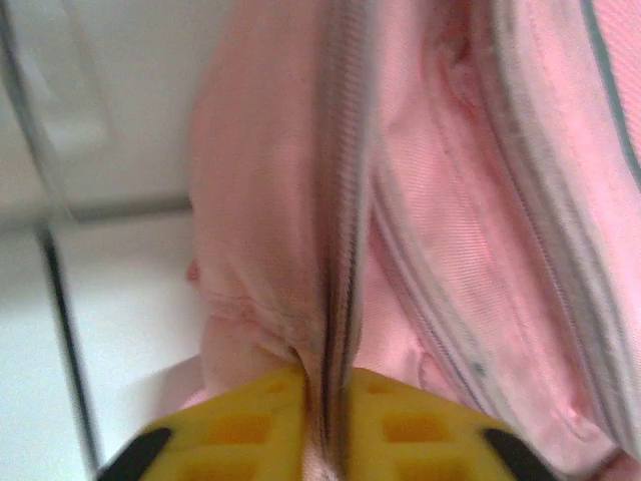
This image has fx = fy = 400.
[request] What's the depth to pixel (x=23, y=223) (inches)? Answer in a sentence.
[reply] The camera is 4.4 inches from pixel (x=23, y=223).
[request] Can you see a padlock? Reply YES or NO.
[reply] NO.
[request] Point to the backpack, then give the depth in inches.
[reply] (x=270, y=200), 4.0 inches
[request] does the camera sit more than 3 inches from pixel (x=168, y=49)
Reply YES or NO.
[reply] YES.
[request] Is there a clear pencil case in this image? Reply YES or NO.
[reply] NO.
